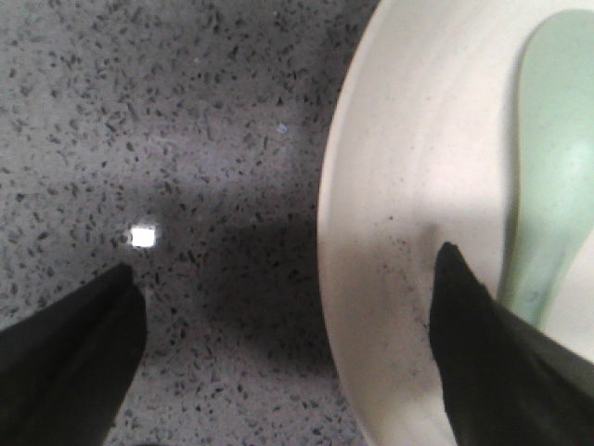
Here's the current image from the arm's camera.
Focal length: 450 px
I want to know how far the surface at (182, 403) is from the camera. (Unit: millimeters) Tell me briefly. Answer: Depth: 147 mm.
Give the depth of the surface at (131, 421) relative to the camera. (Unit: millimeters) Tell me briefly. Answer: I'd estimate 147 mm.
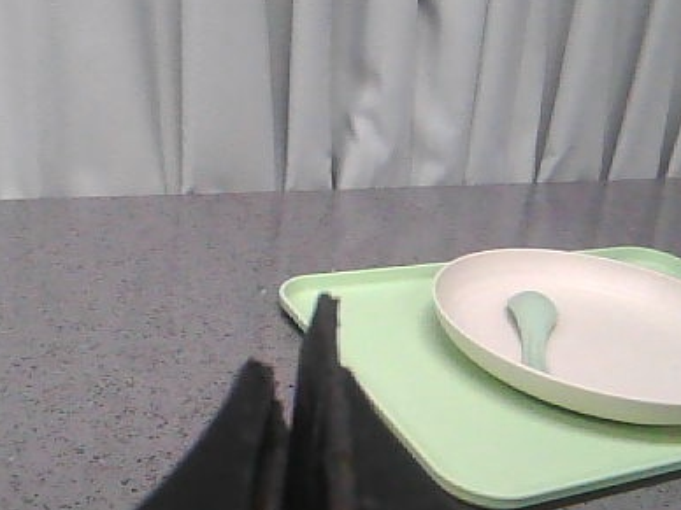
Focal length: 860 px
I want to know how far the surface at (367, 384) is from the camera. (Unit: millimeters) Tell me briefly. Answer: Depth: 530 mm.
Give the depth of the surface at (539, 428) relative to the camera. (Unit: millimeters) Tell me briefly. Answer: I'd estimate 506 mm.
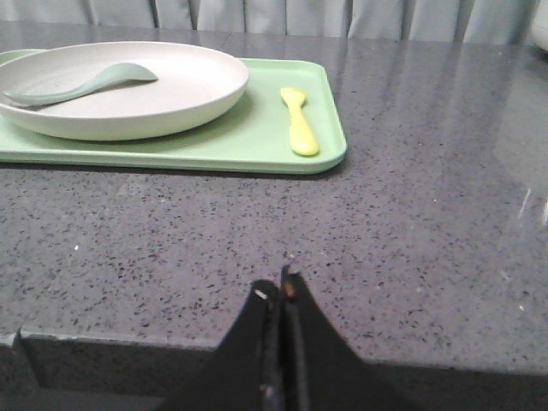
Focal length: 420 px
I want to know how far the surface at (109, 234) is from the camera. (Unit: millimeters) Tell me briefly. Answer: Depth: 239 mm.
Give the depth of the surface at (408, 219) relative to the camera. (Unit: millimeters) Tell me briefly. Answer: I'd estimate 261 mm.
